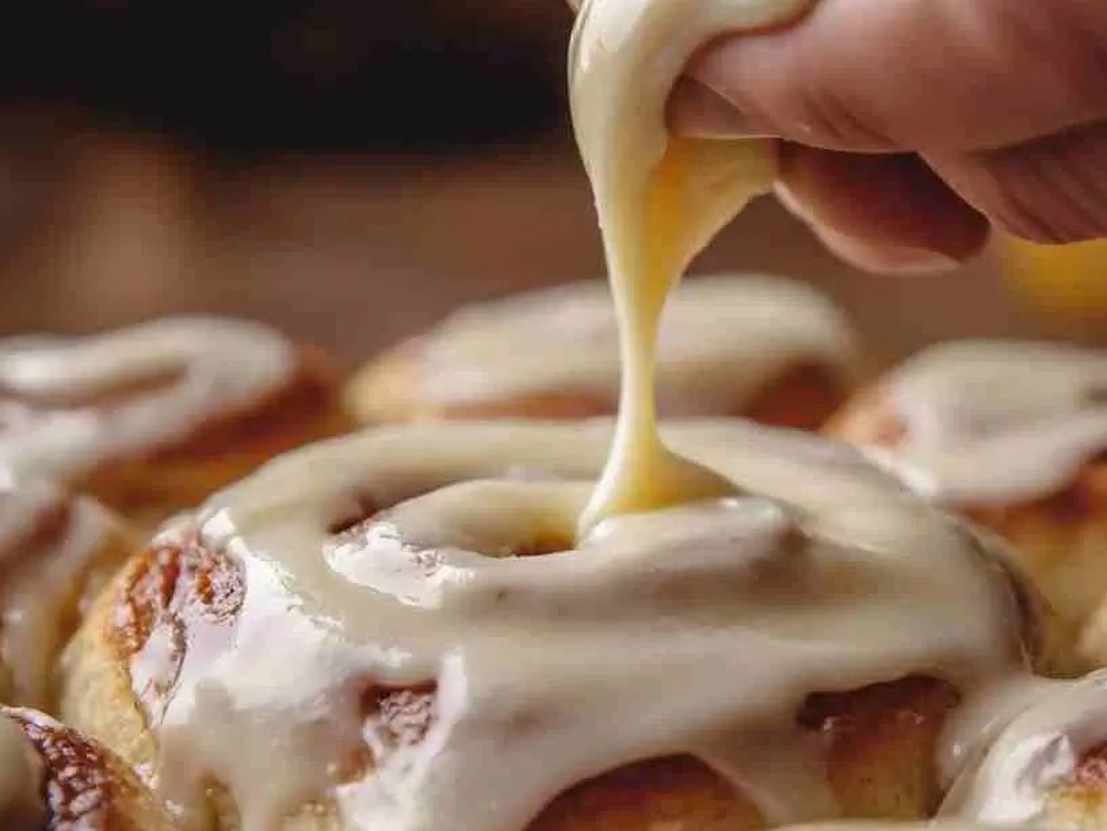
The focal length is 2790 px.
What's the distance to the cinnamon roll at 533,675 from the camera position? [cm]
26.7 centimeters
